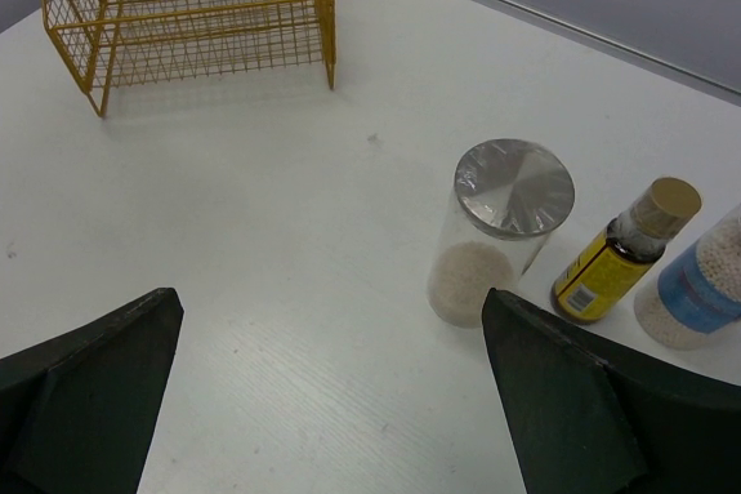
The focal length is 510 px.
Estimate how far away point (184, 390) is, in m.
0.386
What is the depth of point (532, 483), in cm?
11.1
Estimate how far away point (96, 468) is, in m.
0.098
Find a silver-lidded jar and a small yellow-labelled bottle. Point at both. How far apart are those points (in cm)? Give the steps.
Silver-lidded jar: pixel (514, 194), depth: about 28.7 cm
Small yellow-labelled bottle: pixel (634, 239), depth: about 30.7 cm
Gap across the image: about 8.5 cm
Depth gap = 30.7 - 28.7 = 2.0 cm
Distance = sqrt(gap across the image^2 + depth gap^2) = sqrt(8.5^2 + 2.0^2) = 8.7 cm
